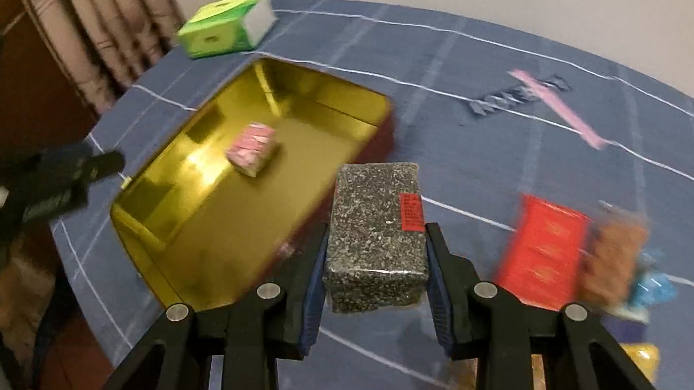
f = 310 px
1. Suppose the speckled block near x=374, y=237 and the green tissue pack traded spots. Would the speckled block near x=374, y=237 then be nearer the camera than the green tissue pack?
no
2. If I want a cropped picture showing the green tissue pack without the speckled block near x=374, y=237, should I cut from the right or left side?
right
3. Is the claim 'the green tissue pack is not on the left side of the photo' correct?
no
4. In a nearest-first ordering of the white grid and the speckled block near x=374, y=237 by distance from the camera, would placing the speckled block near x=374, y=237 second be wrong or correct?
wrong
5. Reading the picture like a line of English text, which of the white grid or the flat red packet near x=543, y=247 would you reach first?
the white grid
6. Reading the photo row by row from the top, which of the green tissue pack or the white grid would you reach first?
the green tissue pack
